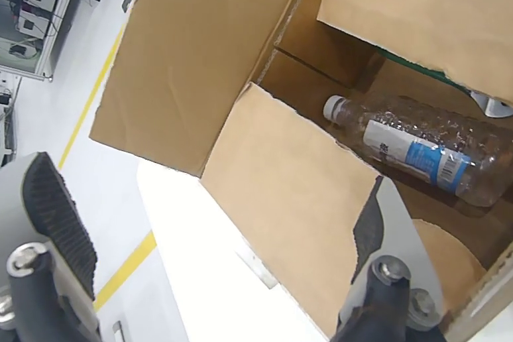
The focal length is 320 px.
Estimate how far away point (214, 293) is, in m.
0.536
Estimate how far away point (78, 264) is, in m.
0.106
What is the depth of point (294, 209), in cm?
25.4
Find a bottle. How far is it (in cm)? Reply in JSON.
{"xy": [470, 158], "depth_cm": 25.0}
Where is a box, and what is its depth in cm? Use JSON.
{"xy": [226, 9], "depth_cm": 28.2}
